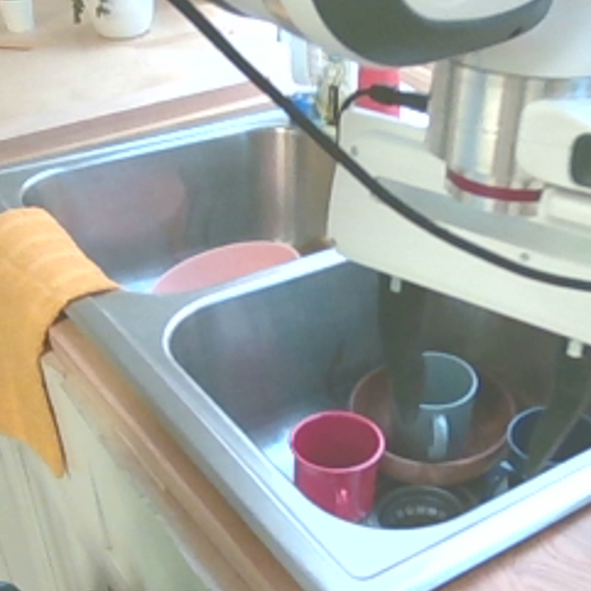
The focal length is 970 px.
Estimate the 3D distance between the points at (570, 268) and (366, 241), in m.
0.114
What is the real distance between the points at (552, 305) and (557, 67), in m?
0.111
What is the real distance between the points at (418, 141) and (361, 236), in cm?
6.3
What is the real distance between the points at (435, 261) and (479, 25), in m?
0.146
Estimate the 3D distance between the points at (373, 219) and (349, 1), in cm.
17.1
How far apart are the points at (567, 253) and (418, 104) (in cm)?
10.5
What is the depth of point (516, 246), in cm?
45.8
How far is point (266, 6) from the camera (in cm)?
38.2
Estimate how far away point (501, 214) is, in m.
0.459
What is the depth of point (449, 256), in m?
0.481
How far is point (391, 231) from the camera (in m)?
0.496
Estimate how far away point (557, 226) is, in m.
0.445
